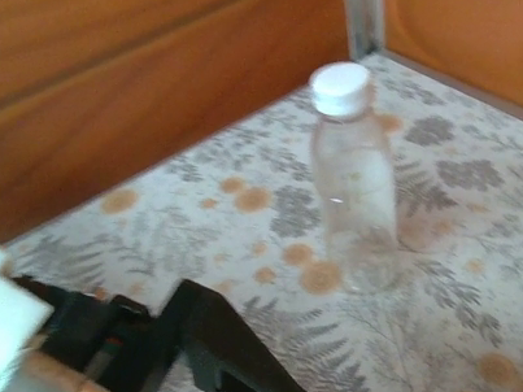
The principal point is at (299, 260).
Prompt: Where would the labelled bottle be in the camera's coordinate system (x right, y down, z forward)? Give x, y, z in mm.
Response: (36, -81, 353)

